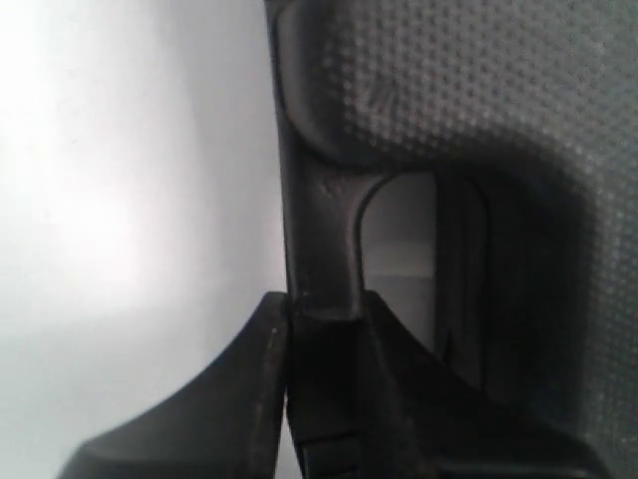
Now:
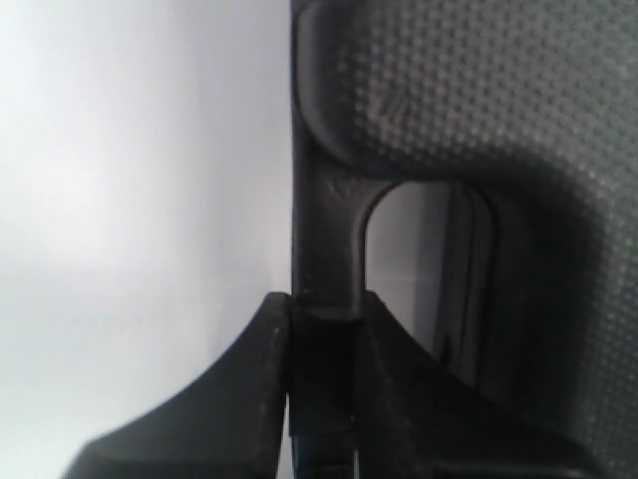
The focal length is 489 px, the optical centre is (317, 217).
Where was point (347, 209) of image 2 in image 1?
moved
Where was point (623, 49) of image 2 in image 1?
moved
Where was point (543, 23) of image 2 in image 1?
moved
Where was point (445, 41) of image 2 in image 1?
moved
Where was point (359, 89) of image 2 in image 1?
moved
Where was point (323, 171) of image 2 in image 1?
moved
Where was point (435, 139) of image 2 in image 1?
moved
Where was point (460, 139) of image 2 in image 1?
moved
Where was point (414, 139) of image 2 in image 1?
moved
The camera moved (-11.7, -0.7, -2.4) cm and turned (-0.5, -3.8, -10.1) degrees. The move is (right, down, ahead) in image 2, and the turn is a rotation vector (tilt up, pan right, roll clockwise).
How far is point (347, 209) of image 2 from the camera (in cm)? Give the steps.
Same point in image 1: it moved, so can't triangulate
Estimated depth ≈ 9.4 cm
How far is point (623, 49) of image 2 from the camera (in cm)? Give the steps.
Same point in image 1: it moved, so can't triangulate
Estimated depth ≈ 7.1 cm
